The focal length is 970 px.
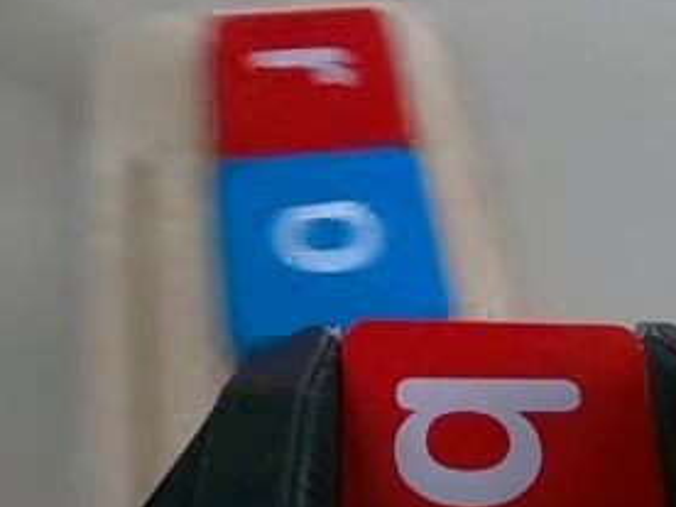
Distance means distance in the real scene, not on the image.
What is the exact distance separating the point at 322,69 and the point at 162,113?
0.088 ft

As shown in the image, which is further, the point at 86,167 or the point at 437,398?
the point at 86,167

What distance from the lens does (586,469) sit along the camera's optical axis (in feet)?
0.284

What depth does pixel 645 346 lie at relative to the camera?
9.3 centimetres

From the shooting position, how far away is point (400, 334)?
0.094m

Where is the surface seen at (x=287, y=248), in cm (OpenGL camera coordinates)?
(-0.7, 0.1, -13.9)

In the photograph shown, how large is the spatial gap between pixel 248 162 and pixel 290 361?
63mm

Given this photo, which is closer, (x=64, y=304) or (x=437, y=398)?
(x=437, y=398)

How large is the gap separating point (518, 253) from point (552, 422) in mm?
64

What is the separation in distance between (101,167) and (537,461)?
3.64 inches

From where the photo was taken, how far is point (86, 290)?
0.476 feet

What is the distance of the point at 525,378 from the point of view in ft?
0.297

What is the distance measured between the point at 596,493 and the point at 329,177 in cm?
7.3

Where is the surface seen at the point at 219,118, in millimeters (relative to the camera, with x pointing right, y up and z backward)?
(-18, 21, -153)

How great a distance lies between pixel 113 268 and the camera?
0.144 m

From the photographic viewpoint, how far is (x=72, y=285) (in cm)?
14.6

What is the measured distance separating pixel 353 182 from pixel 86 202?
0.043m

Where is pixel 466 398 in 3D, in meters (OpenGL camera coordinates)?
(0.012, -0.014, -0.090)

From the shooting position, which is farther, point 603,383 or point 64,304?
point 64,304

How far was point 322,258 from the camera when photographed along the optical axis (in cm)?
13.8

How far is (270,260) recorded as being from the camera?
0.138 meters
